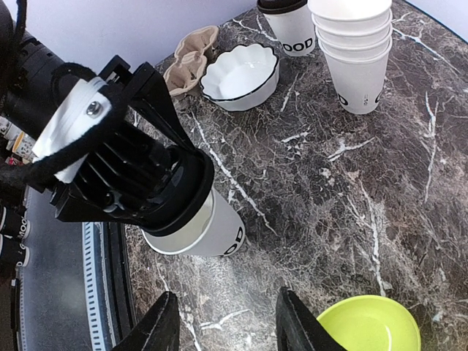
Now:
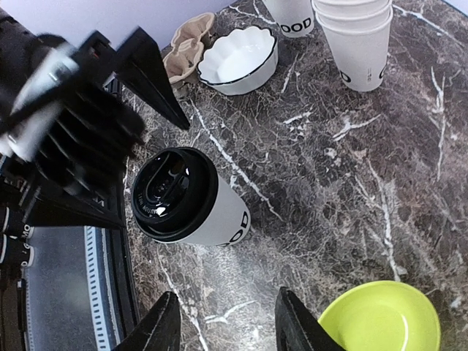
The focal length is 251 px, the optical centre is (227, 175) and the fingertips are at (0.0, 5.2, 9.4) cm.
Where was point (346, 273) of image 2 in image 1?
[335, 286]
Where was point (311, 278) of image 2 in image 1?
[302, 290]
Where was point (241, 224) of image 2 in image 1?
[236, 239]
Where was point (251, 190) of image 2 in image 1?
[249, 205]
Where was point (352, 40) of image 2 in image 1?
[352, 68]
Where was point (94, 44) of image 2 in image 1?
[115, 68]
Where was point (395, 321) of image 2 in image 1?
[380, 332]
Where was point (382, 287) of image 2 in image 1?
[368, 301]
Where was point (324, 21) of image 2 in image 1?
[326, 48]
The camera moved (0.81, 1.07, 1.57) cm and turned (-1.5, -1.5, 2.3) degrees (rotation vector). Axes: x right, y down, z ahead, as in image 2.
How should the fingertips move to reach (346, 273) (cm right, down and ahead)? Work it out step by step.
In image 1: (335, 286)
Lens distortion: too large to triangulate
Depth by eye ≈ 22.2 cm
Right of the camera ≈ 12.1 cm
Down from the camera ≈ 9.9 cm
From the fingertips = (right, down, depth) - fingertips = (12.1, 9.9, 22.2) - (0.0, 5.2, 9.4) = (12.1, 4.7, 12.8) cm
Between the fingers? no
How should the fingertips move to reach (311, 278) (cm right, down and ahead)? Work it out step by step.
In image 1: (302, 290)
Lens distortion: too large to triangulate
Depth by eye ≈ 23.7 cm
Right of the camera ≈ 8.8 cm
Down from the camera ≈ 10.8 cm
From the fingertips = (right, down, depth) - fingertips = (8.8, 10.8, 23.7) - (0.0, 5.2, 9.4) = (8.8, 5.6, 14.3) cm
Between the fingers? no
